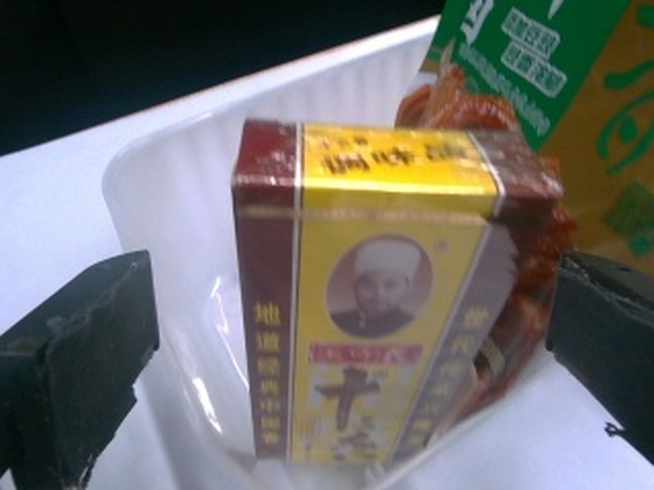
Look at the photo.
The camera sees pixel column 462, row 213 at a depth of 3.2 inches.
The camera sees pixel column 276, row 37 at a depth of 48.3 inches.
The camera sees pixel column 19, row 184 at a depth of 12.1 inches.
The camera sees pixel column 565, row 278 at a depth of 3.4 inches.
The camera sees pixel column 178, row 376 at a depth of 8.1 inches.
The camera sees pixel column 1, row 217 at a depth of 11.2 inches.
